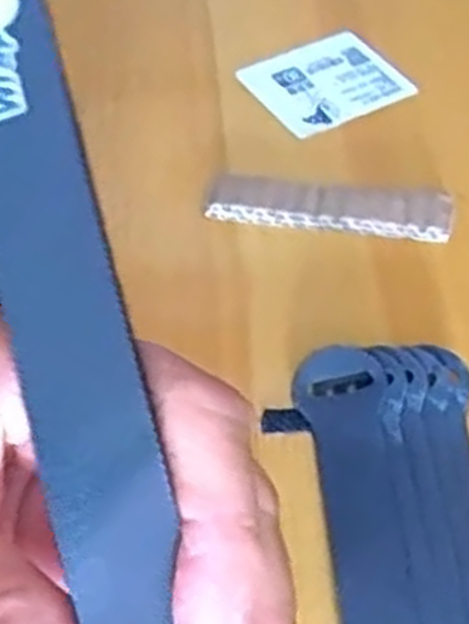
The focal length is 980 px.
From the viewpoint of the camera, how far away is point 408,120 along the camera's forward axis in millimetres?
391

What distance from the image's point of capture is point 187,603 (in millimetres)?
152

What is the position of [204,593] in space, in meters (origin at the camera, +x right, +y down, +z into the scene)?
(-0.005, 0.044, 0.151)

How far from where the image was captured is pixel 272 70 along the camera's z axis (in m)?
0.403

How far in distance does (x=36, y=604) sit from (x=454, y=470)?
0.147 m

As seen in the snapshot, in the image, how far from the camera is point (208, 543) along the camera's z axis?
0.504 ft

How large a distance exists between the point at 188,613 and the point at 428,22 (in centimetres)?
34.5

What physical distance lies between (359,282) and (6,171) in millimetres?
176

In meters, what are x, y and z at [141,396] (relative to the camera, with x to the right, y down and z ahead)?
(-0.015, 0.014, 0.160)

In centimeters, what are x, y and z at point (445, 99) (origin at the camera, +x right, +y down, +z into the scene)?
(8.7, -8.8, 40.0)

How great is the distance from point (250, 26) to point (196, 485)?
30.4 cm

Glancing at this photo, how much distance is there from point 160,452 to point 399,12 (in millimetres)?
330

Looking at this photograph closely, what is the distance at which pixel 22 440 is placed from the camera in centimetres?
18.4

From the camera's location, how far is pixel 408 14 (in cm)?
43.6

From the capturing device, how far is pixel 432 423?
286mm

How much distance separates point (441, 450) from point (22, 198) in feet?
0.515

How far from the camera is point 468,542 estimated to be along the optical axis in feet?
0.857

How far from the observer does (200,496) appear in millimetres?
157
